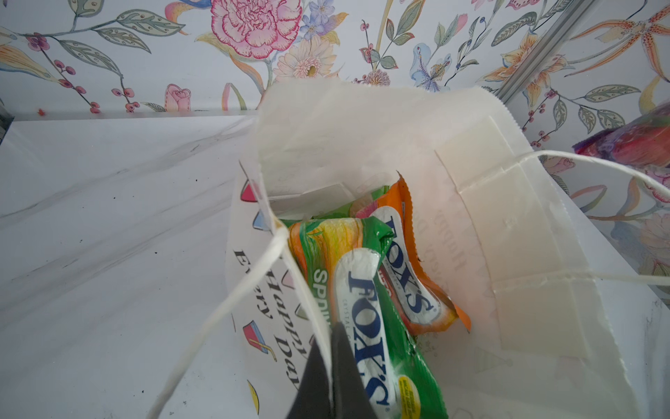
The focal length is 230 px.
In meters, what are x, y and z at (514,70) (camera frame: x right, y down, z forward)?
(0.549, -0.374, 0.703)

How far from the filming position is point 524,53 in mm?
667

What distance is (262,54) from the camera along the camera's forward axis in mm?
468

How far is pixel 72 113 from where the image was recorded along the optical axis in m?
0.43

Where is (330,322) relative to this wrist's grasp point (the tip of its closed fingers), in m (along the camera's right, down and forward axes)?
(0.000, 0.008, 0.030)

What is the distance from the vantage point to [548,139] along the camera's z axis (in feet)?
2.22

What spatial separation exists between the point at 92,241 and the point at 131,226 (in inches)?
1.73

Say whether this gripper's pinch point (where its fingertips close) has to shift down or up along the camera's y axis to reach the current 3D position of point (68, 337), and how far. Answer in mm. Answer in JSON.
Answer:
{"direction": "down", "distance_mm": 91}

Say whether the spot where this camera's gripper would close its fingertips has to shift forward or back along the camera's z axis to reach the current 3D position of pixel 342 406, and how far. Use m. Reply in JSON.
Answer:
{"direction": "back", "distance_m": 0.035}

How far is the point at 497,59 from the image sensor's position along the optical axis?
2.174ft

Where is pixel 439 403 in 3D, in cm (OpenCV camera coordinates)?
(5.9, 10.2, 12.7)

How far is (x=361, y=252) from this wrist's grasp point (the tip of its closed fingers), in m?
0.05

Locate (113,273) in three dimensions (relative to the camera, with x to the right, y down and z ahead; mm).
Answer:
(-284, 86, 304)

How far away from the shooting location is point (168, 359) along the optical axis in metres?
0.27

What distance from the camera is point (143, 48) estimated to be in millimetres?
400

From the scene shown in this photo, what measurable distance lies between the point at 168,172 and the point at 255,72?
0.840ft

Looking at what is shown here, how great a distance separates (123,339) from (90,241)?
0.14 meters

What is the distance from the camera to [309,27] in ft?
1.51

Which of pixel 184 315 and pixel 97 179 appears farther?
pixel 97 179

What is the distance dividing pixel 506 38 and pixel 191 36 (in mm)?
748

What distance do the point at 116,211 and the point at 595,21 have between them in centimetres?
106.5

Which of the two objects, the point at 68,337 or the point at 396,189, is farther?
the point at 68,337

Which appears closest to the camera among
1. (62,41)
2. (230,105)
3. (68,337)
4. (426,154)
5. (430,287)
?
(430,287)

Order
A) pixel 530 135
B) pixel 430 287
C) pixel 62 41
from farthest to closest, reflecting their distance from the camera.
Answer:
1. pixel 530 135
2. pixel 62 41
3. pixel 430 287

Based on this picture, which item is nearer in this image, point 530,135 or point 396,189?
point 396,189

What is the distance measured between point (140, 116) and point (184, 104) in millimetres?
84

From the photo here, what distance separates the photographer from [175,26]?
39.2 centimetres
